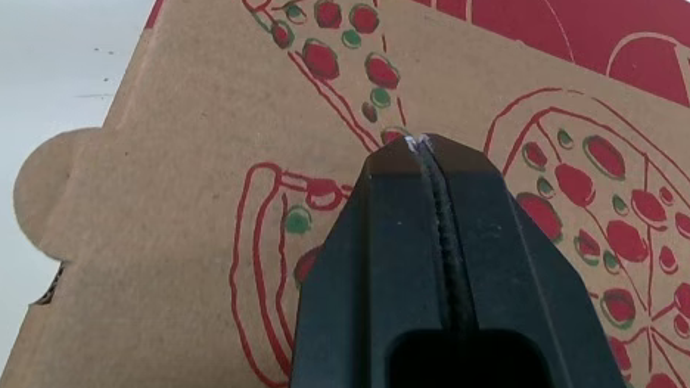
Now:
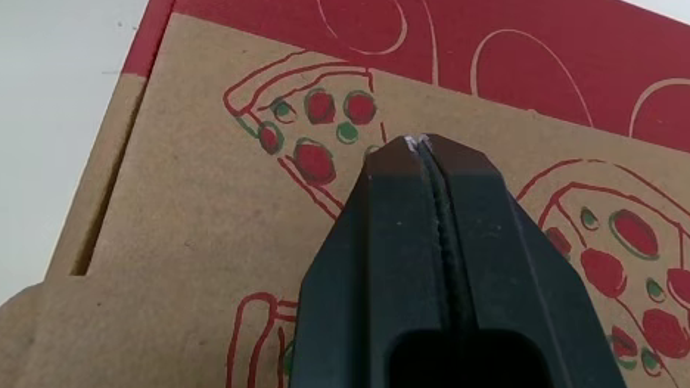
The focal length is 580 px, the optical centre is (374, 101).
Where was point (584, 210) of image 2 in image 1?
[561, 131]
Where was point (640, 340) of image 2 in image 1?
[603, 243]
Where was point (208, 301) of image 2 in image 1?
[223, 163]
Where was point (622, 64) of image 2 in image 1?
[605, 12]
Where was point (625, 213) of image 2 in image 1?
[598, 138]
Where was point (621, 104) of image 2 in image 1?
[601, 46]
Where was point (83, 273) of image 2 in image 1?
[113, 126]
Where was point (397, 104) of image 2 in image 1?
[397, 20]
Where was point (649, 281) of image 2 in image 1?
[615, 197]
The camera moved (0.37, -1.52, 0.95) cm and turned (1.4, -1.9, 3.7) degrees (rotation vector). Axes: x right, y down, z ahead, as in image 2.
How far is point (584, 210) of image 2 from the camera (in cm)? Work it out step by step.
Same point in image 1: (561, 131)
Lens distortion: small
With the camera's turn undone = (561, 131) rotated by (-1.4, 1.9, -3.7) degrees = (585, 133)
Shift in y = 133 - 210 = -77 px
Pixels from centre = 133 - 101 = 32 px
Depth = (focal length * move down - pixels from centre * move ahead) / shift = (580 * (-1.52) - 32 * 0.95) / (-77) = (-881.6 - 30.4) / (-77) = -912 / (-77) = 11.8 cm
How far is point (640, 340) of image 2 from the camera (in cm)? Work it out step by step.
Same point in image 1: (603, 243)
Lens distortion: small
With the camera's turn undone = (603, 243) rotated by (-1.4, 1.9, -3.7) degrees = (636, 244)
Shift in y = 244 - 340 = -96 px
Pixels from centre = 244 - 101 = 143 px
Depth = (focal length * move down - pixels from centre * move ahead) / shift = (580 * (-1.52) - 143 * 0.95) / (-96) = (-881.6 - 135.85) / (-96) = -1017.45 / (-96) = 10.6 cm
